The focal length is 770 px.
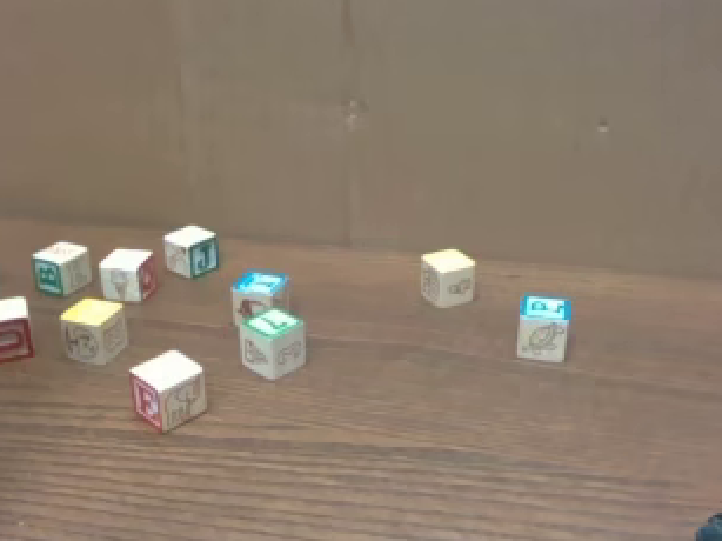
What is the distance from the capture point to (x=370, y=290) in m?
0.575

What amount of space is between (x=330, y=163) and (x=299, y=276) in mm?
99

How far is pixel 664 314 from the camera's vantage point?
0.540 m

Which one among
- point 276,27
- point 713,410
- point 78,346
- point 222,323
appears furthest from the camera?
point 276,27

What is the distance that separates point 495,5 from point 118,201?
37.4 cm

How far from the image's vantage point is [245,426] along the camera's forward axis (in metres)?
0.422

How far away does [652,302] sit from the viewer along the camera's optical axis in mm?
559

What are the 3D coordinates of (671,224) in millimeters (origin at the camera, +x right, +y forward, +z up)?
(231, 579, 34)

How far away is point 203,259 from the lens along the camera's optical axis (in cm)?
59.3

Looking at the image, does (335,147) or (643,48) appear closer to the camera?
(643,48)

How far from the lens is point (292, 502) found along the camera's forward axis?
368 mm

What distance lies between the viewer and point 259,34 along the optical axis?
0.595 meters

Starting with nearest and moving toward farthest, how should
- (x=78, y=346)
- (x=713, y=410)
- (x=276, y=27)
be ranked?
(x=713, y=410), (x=78, y=346), (x=276, y=27)

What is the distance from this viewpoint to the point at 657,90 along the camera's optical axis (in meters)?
0.543

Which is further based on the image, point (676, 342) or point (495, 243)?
point (495, 243)

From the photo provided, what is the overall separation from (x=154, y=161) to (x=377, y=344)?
0.294 metres

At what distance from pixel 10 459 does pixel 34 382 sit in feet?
0.244

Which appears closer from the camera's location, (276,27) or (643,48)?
(643,48)

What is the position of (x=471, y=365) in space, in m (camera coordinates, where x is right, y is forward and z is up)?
(0.068, 0.479, -0.059)

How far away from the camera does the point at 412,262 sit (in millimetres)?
619

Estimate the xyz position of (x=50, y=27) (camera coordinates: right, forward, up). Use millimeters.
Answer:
(-267, 641, 209)

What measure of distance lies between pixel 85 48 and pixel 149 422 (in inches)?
14.56

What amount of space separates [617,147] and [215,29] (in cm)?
32.2
